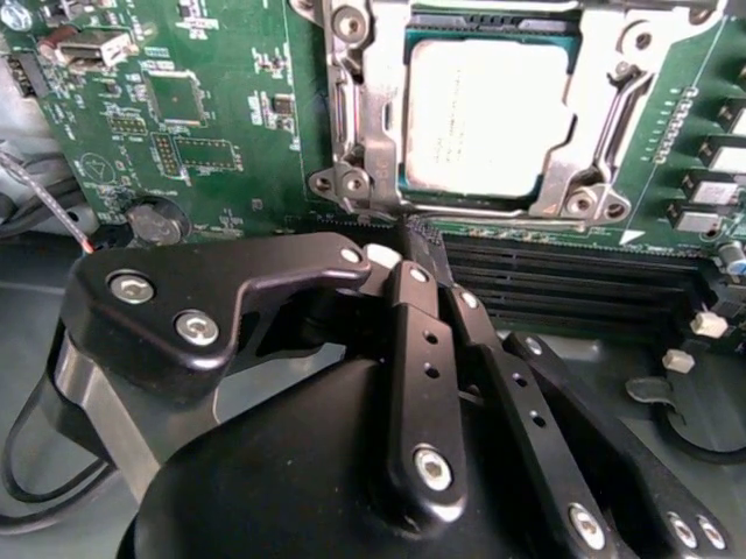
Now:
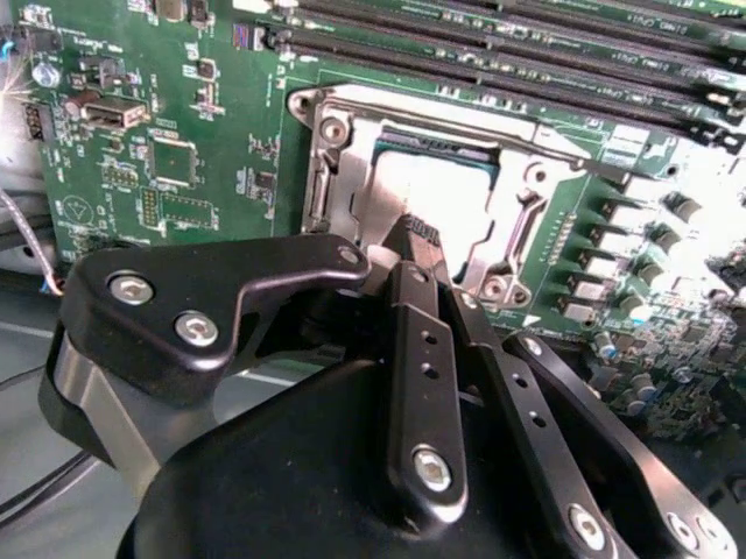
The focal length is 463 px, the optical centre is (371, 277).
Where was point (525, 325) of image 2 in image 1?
[622, 243]
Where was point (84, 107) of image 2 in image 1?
[58, 48]
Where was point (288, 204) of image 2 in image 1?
[314, 129]
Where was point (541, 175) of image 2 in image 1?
[644, 39]
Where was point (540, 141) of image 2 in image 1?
out of view
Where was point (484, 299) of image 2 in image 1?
[566, 218]
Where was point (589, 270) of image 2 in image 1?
[715, 165]
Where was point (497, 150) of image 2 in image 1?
[576, 13]
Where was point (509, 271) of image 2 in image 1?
[600, 180]
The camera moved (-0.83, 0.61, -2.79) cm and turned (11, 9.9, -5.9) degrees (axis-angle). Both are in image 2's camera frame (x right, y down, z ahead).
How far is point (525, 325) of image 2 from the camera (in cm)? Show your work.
Match in image 1: (622, 243)
Lens distortion: small
Corrected for the turn = (622, 243) rotated by (-11, -9.9, 5.9) degrees = (526, 352)
Disparity in y = 352 - 325 = 27 px
Pixels from centre = 352 - 277 = 75 px
Depth = (focal length * move down - pixels from centre * move ahead) / disparity = (463 * 0.61 - 75 * (-2.79)) / 27 = (282.43 - (-209.25)) / 27 = 491.68 / 27 = 18.2 cm
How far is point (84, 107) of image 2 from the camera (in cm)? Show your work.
Match in image 1: (58, 48)
Lens distortion: small
Corrected for the turn = (58, 48) rotated by (-11, -9.9, 5.9) degrees = (-17, 92)
Disparity in x = -17 - 84 = -101 px
Pixels from centre = -17 - 371 = -388 px
Depth = (focal length * move right - pixels from centre * move ahead) / disparity = (463 * (-0.83) - (-388) * (-2.79)) / (-101) = (-384.29 - 1082.52) / (-101) = -1466.81 / (-101) = 14.5 cm
